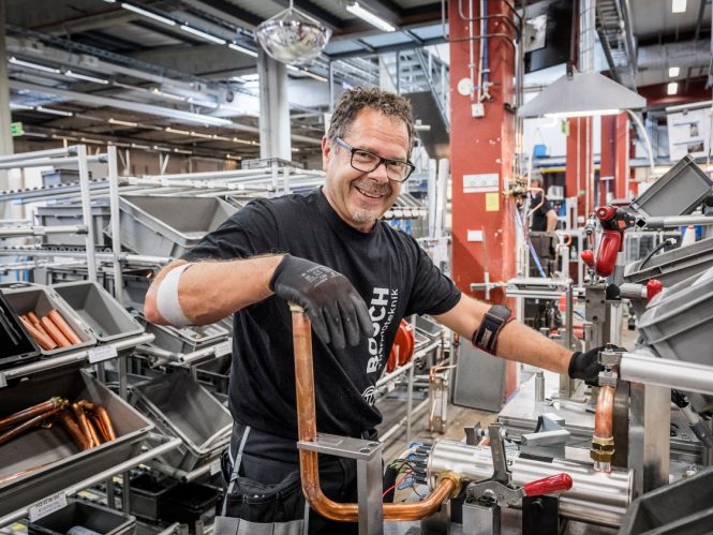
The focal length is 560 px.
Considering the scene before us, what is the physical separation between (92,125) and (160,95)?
5.93m

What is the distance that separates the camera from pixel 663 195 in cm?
249

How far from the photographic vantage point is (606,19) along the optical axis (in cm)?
711

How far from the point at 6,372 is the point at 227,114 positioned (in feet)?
36.9

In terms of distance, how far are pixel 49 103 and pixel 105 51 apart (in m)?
4.32

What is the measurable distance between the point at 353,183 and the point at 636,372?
39.4 inches

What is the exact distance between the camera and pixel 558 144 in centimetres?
1579

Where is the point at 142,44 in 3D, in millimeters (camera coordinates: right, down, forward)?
(-3474, -3622, 9202)

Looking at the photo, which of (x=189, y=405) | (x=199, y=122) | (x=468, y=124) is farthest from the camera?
(x=199, y=122)

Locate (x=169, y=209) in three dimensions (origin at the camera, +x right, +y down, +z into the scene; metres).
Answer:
(-1.15, -0.36, 3.49)

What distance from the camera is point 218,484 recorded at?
3.39 metres

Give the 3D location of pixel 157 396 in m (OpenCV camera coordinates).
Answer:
(-1.16, 0.75, 3.30)

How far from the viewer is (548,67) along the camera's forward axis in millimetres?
5439

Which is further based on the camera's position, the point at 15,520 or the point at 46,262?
the point at 46,262

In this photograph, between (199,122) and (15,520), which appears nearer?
(15,520)

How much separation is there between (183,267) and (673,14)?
33.5 ft

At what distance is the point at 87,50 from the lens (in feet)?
26.4

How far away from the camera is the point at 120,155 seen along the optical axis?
53.9 ft

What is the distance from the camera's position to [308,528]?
1395mm

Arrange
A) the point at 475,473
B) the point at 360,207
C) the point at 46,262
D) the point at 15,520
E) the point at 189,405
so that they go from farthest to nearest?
the point at 46,262
the point at 189,405
the point at 15,520
the point at 360,207
the point at 475,473

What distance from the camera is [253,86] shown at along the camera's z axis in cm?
1153

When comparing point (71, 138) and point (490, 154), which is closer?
point (490, 154)

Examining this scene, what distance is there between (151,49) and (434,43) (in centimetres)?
473
